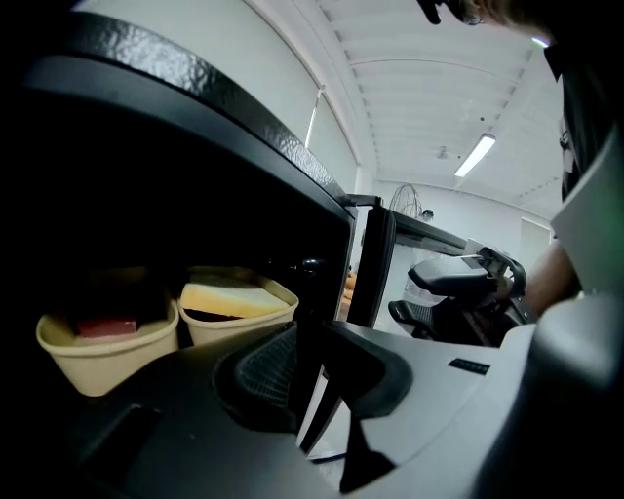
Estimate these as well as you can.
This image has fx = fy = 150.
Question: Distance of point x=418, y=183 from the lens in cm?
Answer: 267

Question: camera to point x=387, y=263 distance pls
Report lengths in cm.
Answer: 19

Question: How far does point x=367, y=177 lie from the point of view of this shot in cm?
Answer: 248

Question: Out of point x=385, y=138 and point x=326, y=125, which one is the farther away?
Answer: point x=385, y=138

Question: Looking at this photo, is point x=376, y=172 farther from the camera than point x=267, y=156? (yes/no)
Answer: yes

